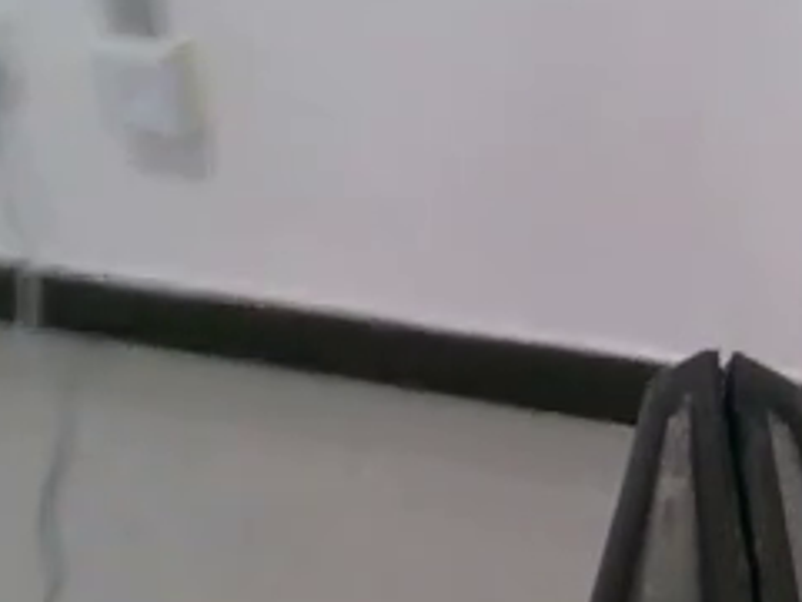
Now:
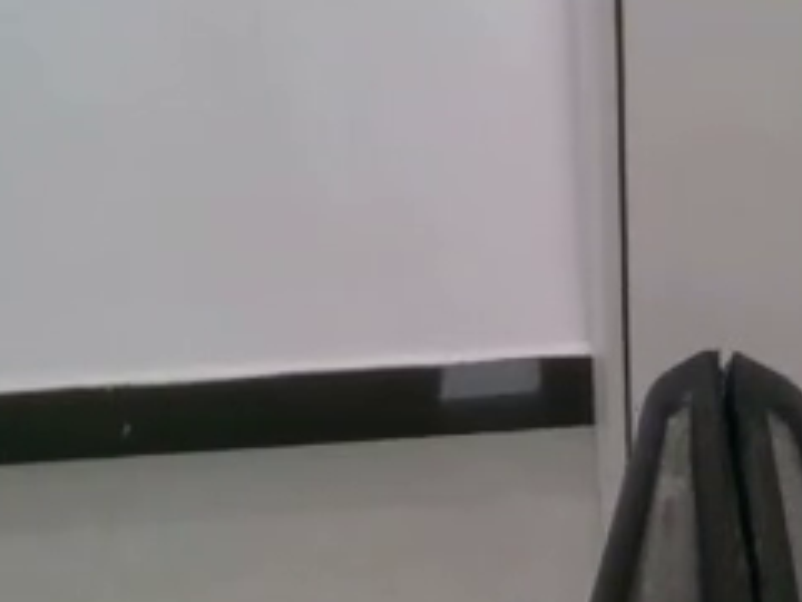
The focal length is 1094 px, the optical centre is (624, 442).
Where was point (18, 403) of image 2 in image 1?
[310, 317]
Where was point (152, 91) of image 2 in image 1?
[495, 61]
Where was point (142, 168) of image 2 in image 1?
[469, 130]
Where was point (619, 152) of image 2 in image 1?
out of view
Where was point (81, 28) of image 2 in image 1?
out of view
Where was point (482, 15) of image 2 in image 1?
out of view
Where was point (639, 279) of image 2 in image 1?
out of view
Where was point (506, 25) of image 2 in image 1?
out of view
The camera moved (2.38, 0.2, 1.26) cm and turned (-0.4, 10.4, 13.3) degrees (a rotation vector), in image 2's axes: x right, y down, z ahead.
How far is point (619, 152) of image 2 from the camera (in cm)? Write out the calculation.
Match in image 1: out of view, so can't triangulate
Depth by eye ≈ 46.8 cm
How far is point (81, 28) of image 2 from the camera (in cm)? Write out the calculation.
Match in image 1: out of view, so can't triangulate
Depth by eye ≈ 64.6 cm
